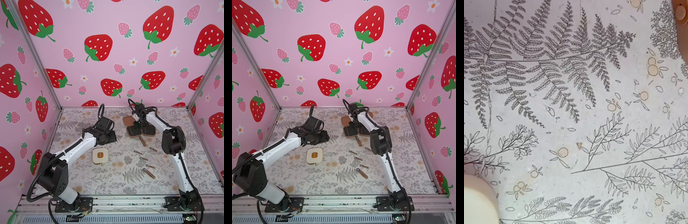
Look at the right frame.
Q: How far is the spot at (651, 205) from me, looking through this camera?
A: Close to 24.5 cm.
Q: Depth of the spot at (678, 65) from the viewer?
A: Depth: 24.0 cm.
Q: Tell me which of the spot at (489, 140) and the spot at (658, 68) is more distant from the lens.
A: Farther: the spot at (658, 68)
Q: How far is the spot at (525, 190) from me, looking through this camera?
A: Approximately 21.0 cm.
